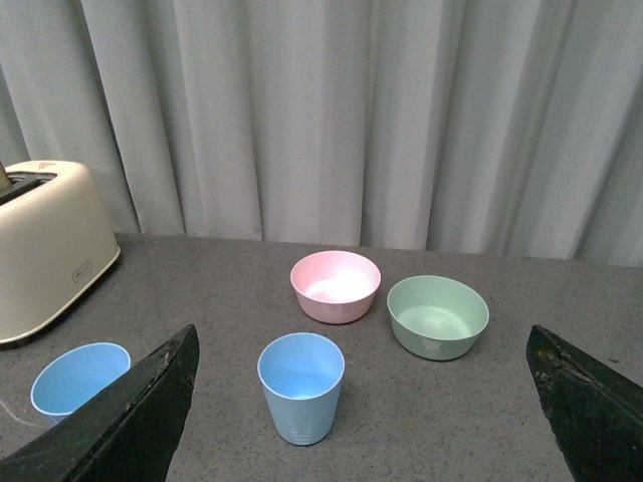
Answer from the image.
The along-axis distance from the fingertips to the cup seen at (299,367) works out to 21.1 centimetres.
Measured sideways from the fingers, the position of the cup seen at (299,367) is 3.1 centimetres left.
In the gripper's frame, the cup seen at (299,367) sits relative to its pointing line, up or down, at 23.7 centimetres down.
